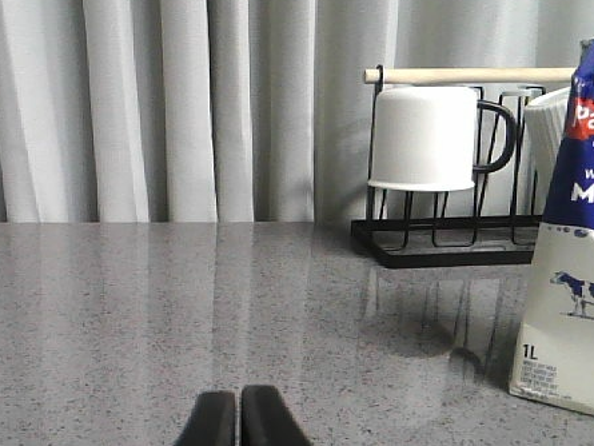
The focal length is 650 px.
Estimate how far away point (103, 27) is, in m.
0.72
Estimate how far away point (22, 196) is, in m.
0.77
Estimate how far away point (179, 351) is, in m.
0.45
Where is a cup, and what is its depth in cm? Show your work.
Pixel: (423, 140)
Opposite edges: (373, 138), (513, 138)
Apparent size = 513 - 373 = 140 px
Physical size ≈ 13.2 cm
Depth = focal length × physical size / apparent size = 650 × 13.2 / 140 = 61.3 cm
